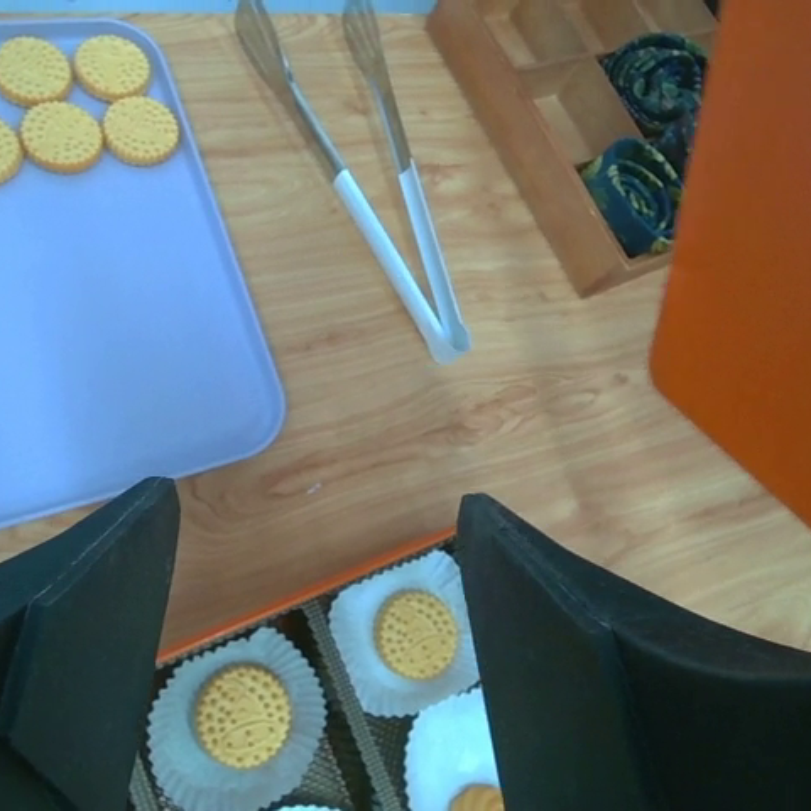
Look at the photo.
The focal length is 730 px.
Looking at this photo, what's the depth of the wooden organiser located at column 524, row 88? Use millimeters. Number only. 534
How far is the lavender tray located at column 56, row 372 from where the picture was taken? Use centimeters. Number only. 40.2
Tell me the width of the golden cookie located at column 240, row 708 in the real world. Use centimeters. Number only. 4.9
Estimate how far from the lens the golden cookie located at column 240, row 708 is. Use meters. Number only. 0.365
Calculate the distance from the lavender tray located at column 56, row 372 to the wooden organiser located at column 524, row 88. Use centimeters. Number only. 39.0
